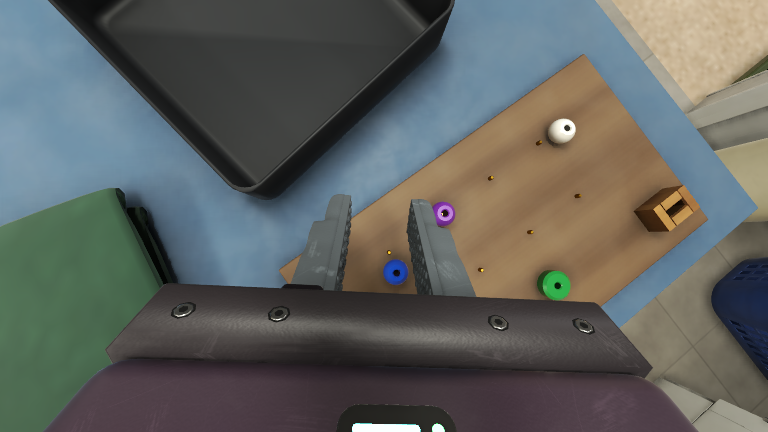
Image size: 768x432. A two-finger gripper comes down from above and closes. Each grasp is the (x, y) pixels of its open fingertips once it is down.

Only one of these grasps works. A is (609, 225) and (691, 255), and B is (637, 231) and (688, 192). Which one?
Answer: B

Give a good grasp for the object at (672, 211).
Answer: [[644, 187], [677, 231]]

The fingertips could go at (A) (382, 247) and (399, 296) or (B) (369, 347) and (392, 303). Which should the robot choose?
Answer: A

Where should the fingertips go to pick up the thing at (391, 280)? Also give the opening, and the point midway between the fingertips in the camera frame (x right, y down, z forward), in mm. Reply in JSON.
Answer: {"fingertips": [[370, 272], [418, 268]], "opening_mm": 39, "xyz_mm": [9, 43, 243]}

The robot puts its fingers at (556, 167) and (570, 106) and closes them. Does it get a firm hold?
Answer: Yes

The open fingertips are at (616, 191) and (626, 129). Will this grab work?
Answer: No

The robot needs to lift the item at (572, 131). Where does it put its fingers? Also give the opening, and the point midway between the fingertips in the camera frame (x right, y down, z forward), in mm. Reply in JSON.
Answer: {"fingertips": [[542, 113], [567, 155]], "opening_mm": 41, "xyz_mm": [144, -68, 256]}

